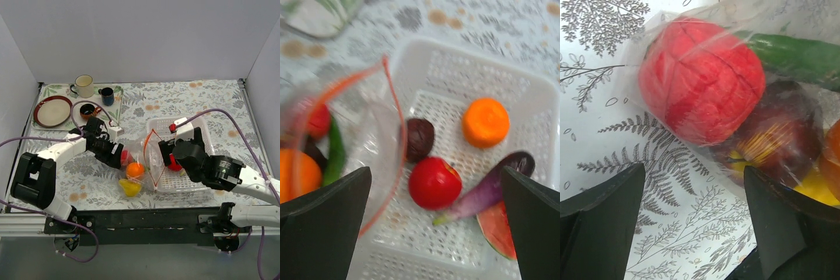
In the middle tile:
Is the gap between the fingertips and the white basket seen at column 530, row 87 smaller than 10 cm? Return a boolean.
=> false
